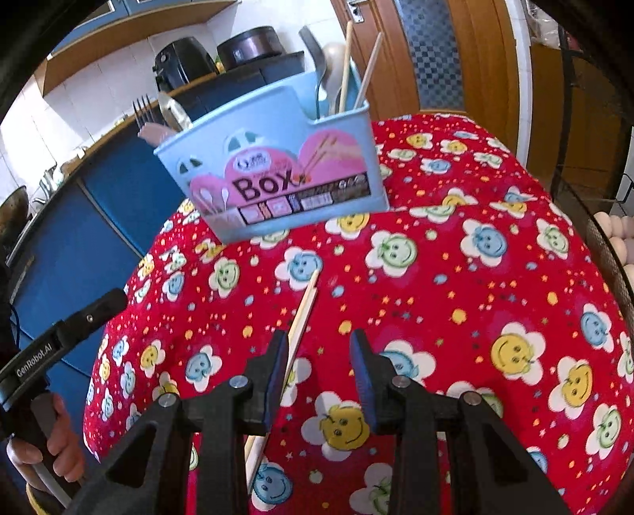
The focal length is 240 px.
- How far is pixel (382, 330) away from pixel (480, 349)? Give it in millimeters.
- 63 mm
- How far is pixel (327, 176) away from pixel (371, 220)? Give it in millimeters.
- 51 mm
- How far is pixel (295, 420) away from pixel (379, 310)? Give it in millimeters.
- 87 mm
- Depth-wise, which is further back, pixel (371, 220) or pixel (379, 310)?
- pixel (371, 220)
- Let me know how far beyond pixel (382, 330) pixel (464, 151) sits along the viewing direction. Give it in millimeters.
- 98 mm
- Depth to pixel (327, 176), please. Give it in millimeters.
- 186 mm
